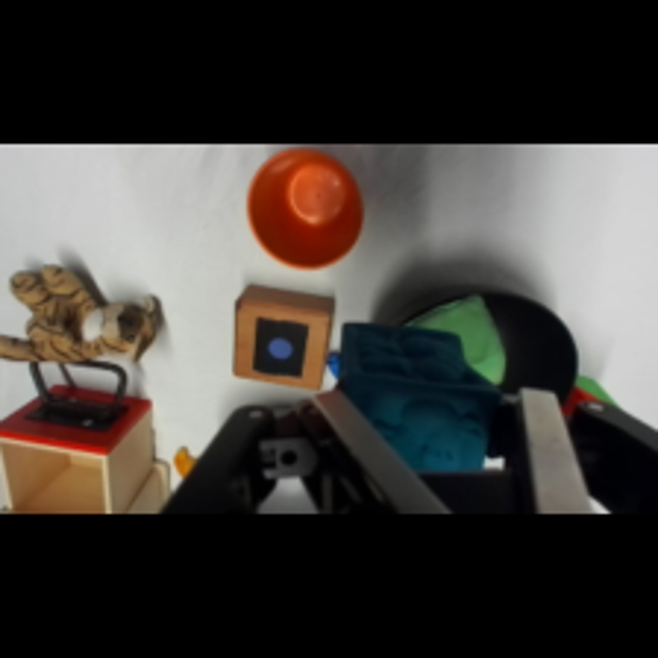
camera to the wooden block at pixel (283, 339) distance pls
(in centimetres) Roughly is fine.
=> 33 centimetres
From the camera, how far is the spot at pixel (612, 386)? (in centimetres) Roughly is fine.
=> 37 centimetres
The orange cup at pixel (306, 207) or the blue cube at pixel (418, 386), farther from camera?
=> the orange cup
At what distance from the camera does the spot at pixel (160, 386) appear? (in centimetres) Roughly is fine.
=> 42 centimetres
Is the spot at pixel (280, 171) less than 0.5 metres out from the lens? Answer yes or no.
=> yes
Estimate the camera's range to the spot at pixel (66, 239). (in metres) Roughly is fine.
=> 0.34 metres
